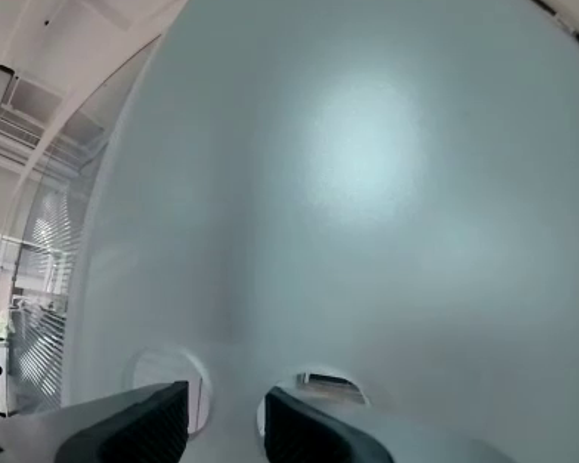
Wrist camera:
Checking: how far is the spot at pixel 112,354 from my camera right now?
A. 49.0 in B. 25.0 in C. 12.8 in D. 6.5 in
C. 12.8 in
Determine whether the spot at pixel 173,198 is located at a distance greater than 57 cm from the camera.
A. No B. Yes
A. No
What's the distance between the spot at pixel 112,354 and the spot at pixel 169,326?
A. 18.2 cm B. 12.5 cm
A. 18.2 cm
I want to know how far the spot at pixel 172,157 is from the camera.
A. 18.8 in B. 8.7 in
A. 18.8 in
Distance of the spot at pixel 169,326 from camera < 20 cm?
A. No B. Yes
A. No
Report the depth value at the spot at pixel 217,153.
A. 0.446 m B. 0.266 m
A. 0.446 m
